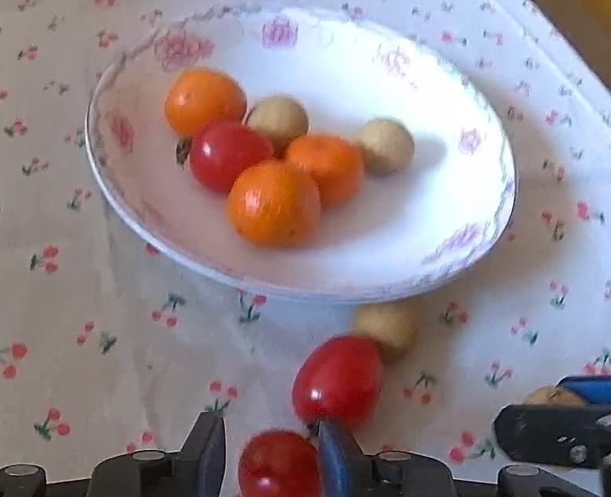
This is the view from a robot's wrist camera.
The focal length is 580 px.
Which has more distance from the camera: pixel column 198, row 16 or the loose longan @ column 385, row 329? Pixel column 198, row 16.
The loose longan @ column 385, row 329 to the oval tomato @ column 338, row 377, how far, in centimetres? 3.0 cm.
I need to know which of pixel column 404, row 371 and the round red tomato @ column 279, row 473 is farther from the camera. Pixel column 404, row 371.
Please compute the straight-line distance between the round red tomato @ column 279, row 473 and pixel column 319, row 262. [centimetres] 9.4 cm.
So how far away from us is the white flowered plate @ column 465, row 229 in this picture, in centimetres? 23.8 cm.
